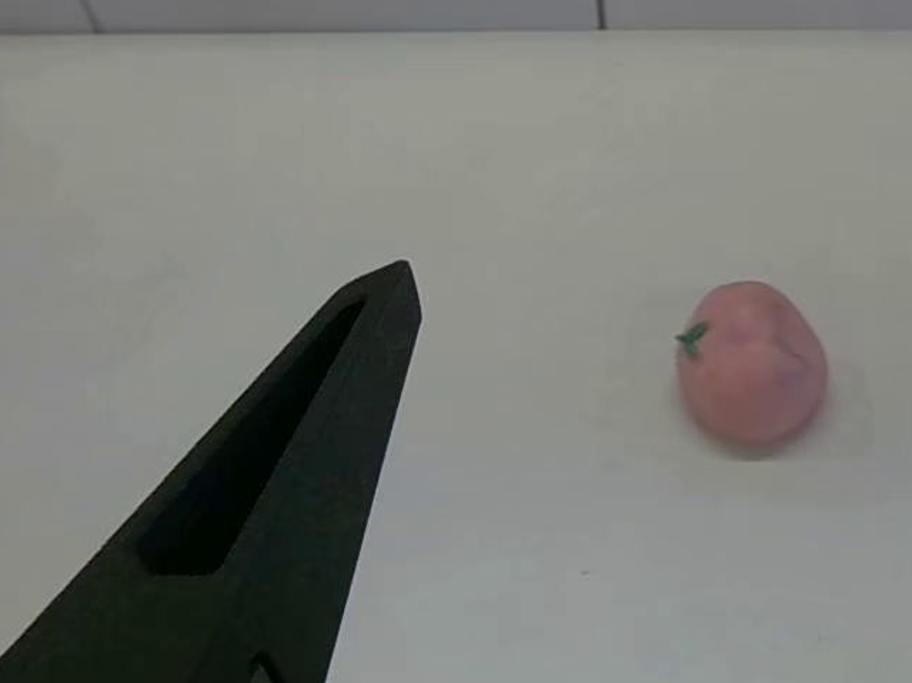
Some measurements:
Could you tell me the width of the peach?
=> 0.075 metres.
